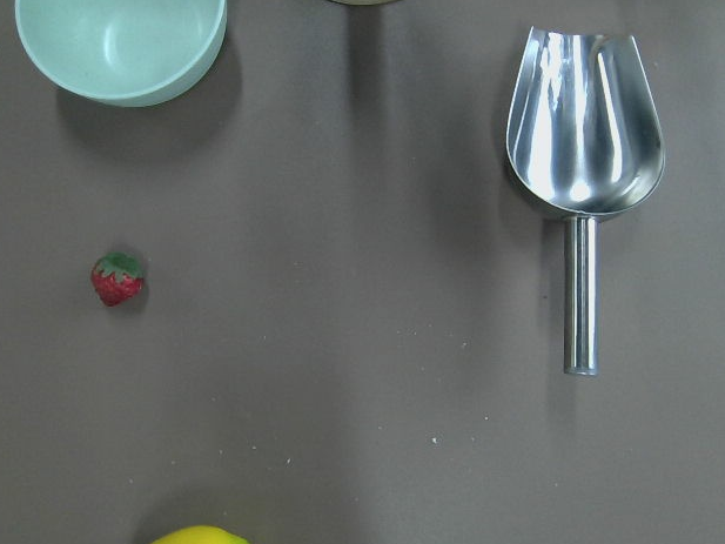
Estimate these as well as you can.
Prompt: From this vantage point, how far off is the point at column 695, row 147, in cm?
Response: Roughly 37.0 centimetres

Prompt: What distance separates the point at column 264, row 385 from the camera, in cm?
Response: Roughly 36.6 centimetres

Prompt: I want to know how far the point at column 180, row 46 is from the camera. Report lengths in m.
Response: Roughly 0.384 metres

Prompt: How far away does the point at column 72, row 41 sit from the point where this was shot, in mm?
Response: Roughly 368 millimetres

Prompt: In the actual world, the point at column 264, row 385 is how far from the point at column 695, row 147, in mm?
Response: Roughly 334 millimetres

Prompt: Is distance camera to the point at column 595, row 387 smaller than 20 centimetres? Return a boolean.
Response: False

